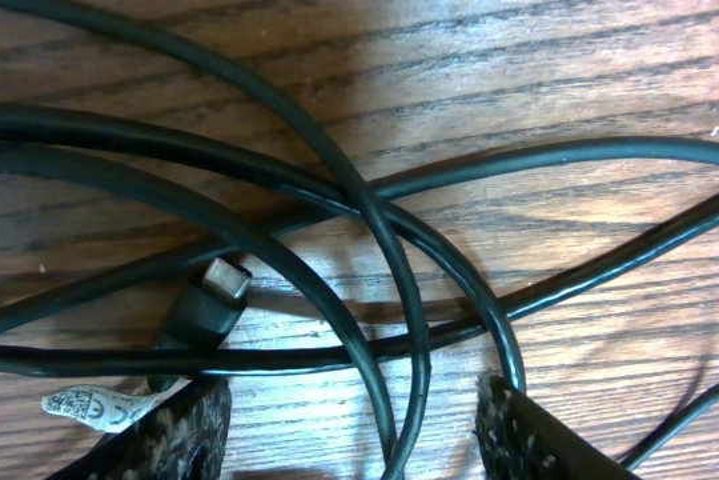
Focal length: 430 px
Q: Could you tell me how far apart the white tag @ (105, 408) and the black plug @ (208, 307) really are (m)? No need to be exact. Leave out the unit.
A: 0.03
